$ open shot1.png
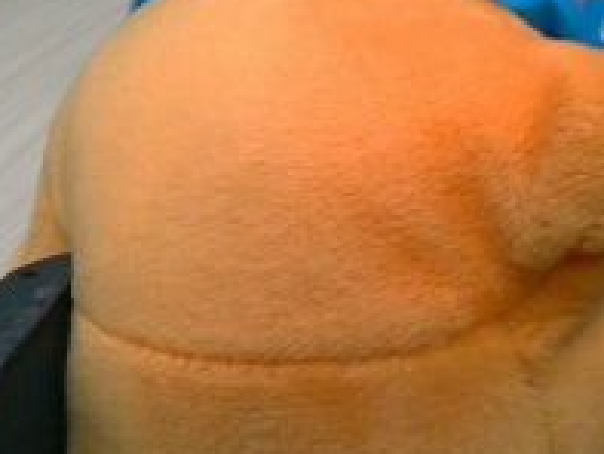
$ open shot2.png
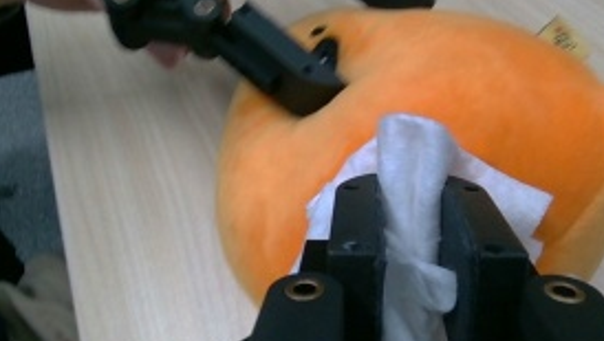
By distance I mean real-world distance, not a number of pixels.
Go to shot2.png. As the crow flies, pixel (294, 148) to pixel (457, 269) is 2.4 in.
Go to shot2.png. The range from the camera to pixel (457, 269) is 3.0 in.
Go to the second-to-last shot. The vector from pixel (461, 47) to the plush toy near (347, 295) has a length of 1.0 in.
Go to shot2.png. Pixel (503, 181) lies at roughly 4.0 in from the camera.
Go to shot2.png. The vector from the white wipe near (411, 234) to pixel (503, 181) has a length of 1.1 in.
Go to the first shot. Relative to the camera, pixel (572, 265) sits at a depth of 2.5 in.
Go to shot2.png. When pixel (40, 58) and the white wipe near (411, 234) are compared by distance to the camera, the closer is the white wipe near (411, 234).
